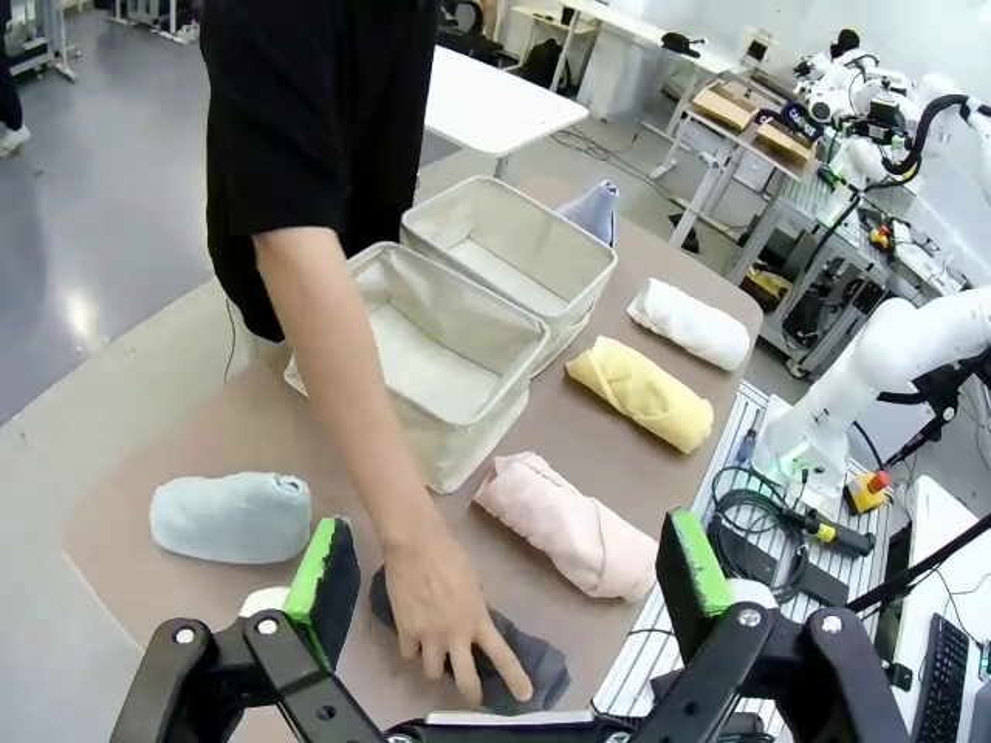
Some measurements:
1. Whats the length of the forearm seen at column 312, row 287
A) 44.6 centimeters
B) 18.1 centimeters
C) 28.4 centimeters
C
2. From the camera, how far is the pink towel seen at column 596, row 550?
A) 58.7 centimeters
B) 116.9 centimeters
A
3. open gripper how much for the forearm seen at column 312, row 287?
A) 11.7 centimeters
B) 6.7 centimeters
B
